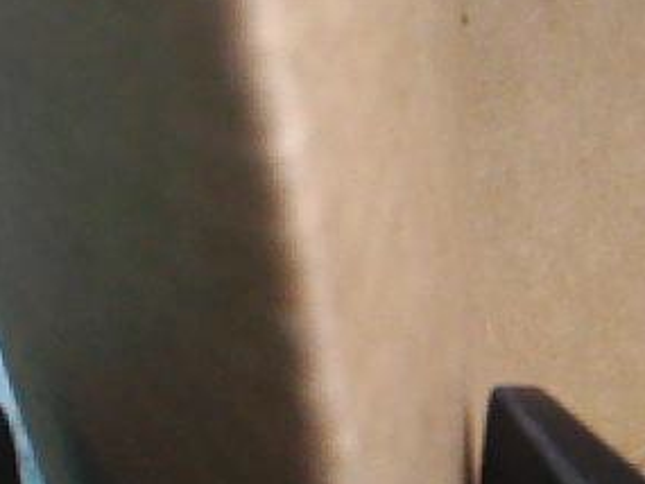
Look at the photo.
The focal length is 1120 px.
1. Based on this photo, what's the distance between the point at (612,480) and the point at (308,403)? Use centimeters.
Looks like 3.3 cm.
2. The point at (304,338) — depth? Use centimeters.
The depth is 7.6 cm.
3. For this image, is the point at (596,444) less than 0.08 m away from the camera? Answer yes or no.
no
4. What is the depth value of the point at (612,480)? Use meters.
Maybe 0.098 m.
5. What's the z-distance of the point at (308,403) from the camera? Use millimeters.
78 mm, roughly.
